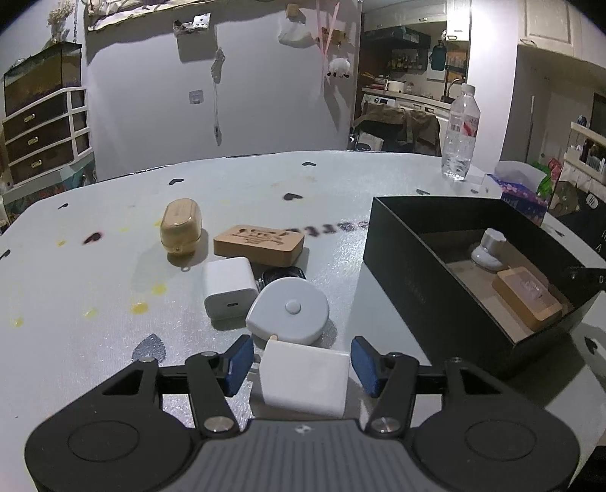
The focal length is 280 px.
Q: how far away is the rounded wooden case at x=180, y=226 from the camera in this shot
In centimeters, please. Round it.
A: Somewhere near 25 cm.
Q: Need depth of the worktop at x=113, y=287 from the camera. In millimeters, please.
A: 229 mm from the camera.
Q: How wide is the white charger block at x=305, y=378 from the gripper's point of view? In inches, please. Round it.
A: Maybe 2 in.
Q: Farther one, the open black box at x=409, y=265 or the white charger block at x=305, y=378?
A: The open black box is the farther one.
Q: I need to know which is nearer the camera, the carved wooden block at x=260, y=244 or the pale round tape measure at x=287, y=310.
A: It looks like the pale round tape measure is nearer.
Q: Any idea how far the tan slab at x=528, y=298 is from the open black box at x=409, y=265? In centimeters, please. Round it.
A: Looks like 15 cm.
